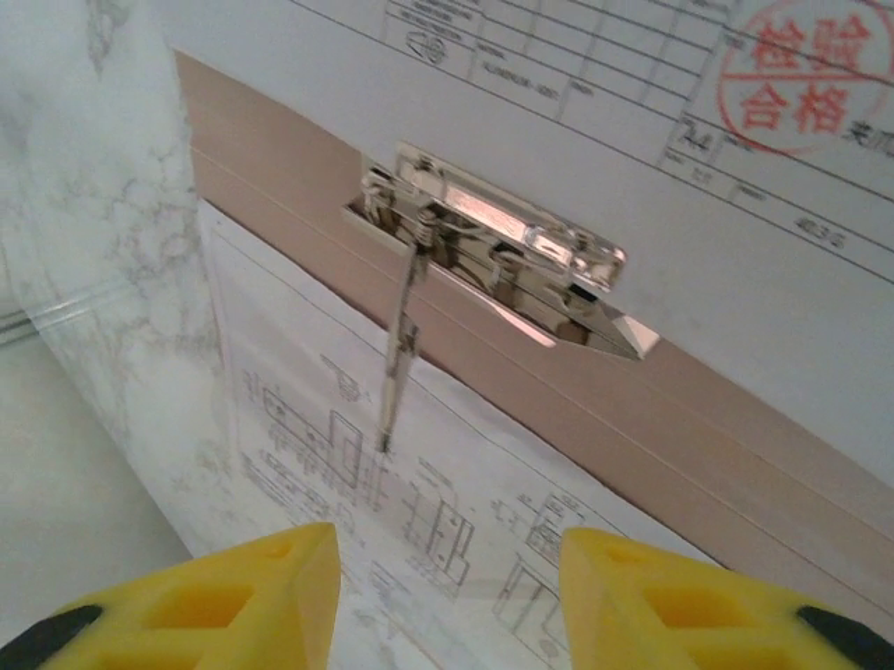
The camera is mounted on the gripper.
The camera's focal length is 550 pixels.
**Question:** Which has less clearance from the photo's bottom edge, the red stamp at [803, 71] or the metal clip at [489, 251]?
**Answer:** the metal clip

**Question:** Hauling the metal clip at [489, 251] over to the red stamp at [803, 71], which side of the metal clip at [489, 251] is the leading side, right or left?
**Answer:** right

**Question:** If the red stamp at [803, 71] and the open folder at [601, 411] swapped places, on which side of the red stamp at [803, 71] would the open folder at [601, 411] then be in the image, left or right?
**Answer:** right

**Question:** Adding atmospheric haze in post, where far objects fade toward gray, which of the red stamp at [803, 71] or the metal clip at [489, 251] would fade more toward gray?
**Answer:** the metal clip

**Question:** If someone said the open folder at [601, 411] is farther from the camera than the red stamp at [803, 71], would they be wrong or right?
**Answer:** right

